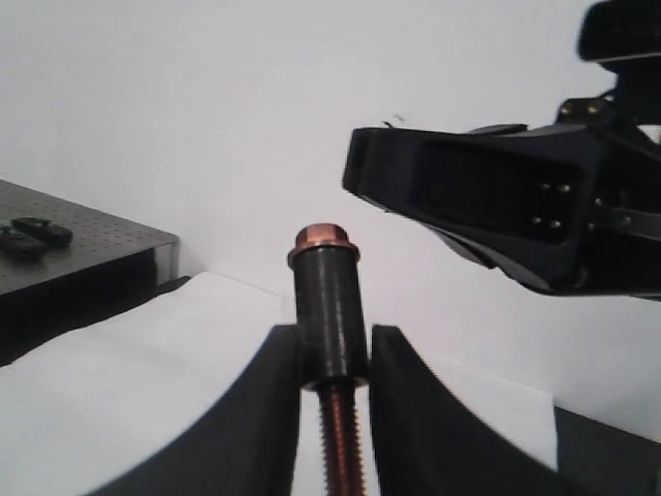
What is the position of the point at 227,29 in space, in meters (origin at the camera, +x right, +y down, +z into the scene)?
(-0.142, -0.271, 0.706)

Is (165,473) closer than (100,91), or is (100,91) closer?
(165,473)

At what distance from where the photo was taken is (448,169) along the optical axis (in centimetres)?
19.4

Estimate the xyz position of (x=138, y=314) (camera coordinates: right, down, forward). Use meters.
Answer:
(-0.261, 0.120, 0.695)

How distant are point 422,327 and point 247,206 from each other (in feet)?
1.010

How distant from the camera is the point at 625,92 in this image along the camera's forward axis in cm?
21.1

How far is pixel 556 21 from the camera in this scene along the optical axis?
528mm

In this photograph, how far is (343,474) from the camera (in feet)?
0.332

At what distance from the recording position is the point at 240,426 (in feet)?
0.246

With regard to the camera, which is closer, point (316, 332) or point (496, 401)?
point (316, 332)

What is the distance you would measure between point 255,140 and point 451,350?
398mm

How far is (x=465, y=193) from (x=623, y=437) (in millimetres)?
582

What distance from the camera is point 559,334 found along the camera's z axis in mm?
621

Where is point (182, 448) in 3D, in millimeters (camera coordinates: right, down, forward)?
(-20, 30, 69)

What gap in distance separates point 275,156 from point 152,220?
270 millimetres

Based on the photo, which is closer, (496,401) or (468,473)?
(468,473)

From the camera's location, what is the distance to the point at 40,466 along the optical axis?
0.451m

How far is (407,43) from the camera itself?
0.603 metres

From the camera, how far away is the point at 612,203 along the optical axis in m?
0.186

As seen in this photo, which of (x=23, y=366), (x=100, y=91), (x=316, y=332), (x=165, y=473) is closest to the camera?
(x=165, y=473)

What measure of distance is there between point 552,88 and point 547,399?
378mm

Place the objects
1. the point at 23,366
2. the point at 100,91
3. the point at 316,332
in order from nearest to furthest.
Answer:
the point at 316,332 < the point at 23,366 < the point at 100,91

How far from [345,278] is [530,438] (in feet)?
1.806
